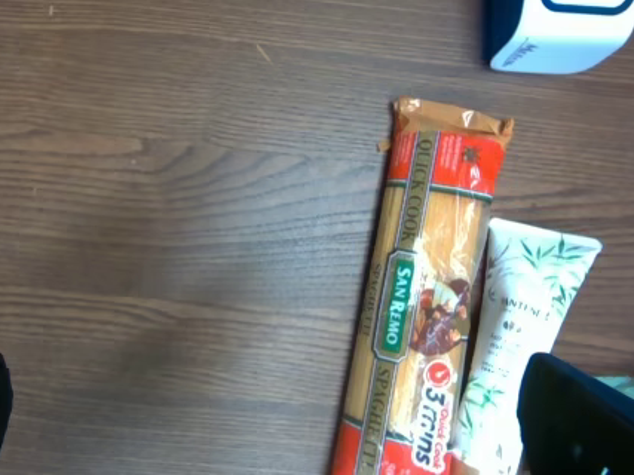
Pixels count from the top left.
Q: How far must the arm move sideways so the gripper is aligned with the white tube in mm?
A: Roughly 211 mm right for the white tube.
Q: After a 310 mm push forward along its pointing axis, is the end effector still shy of the white tube? Write 1 for yes and 0 for no.
A: 0
